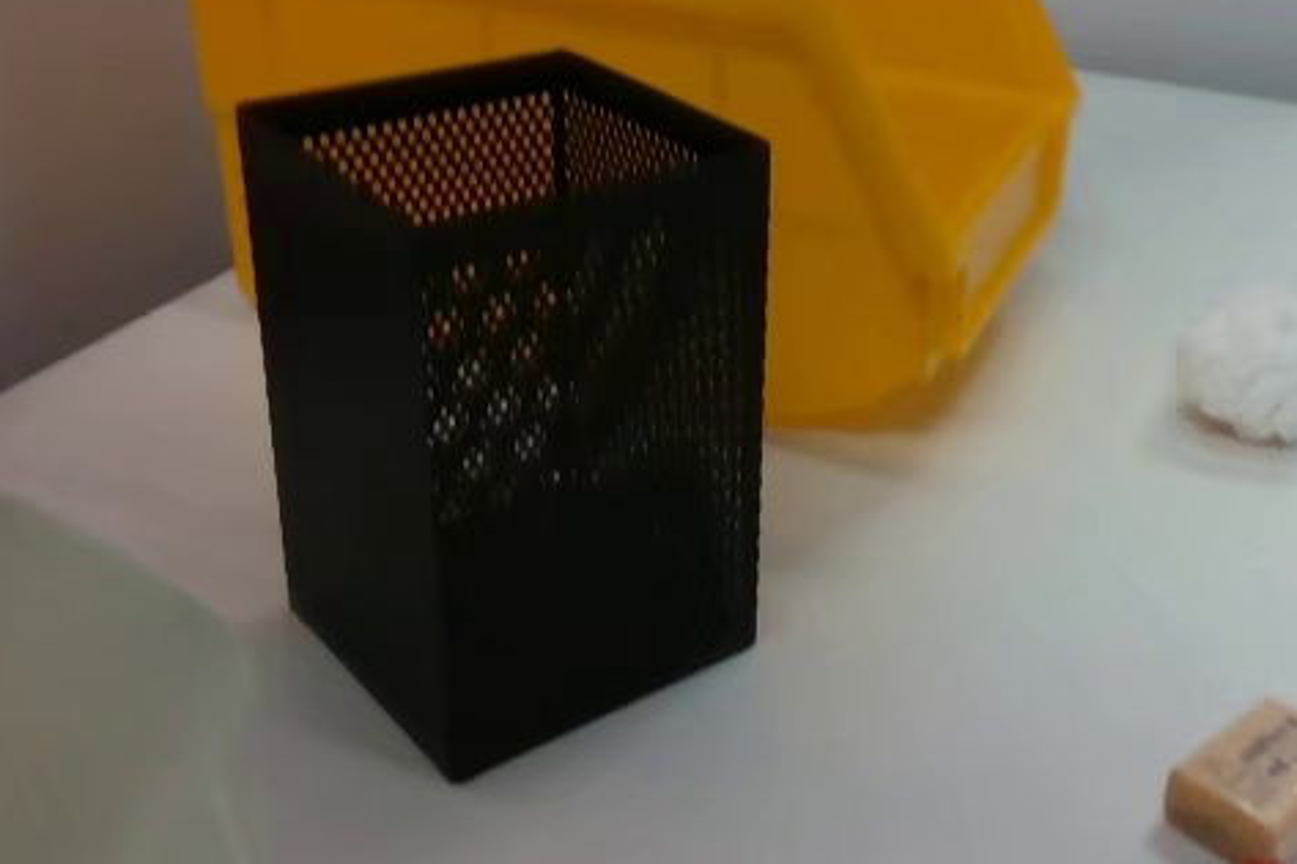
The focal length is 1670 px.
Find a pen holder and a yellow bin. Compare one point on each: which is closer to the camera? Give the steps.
Pen holder: pixel (511, 399), depth ≈ 28.1 cm
Yellow bin: pixel (634, 15), depth ≈ 37.9 cm
Compare the depths: 28.1 < 37.9
Closer: pen holder
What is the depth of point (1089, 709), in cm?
33.1
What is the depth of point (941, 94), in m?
0.496
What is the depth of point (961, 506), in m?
0.397
